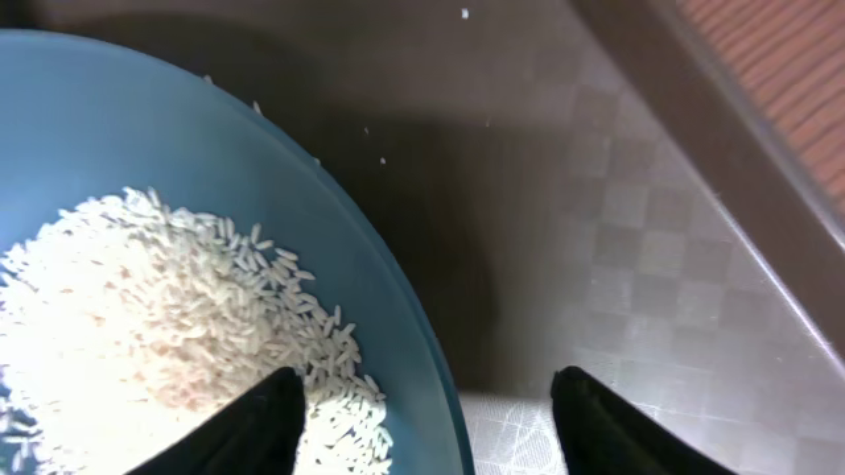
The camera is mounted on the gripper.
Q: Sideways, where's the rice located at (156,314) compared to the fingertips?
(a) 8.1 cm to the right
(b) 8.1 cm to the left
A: b
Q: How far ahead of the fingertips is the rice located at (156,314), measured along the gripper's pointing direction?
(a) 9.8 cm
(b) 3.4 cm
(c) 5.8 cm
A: b
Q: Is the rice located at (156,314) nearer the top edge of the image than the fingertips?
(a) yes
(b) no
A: a
